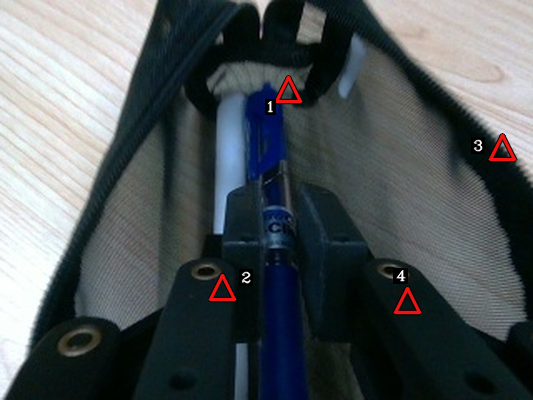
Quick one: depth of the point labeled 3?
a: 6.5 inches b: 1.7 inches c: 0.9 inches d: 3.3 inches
a: 6.5 inches
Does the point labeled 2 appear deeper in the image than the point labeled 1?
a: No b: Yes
a: No
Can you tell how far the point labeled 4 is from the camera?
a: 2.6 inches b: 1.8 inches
a: 2.6 inches
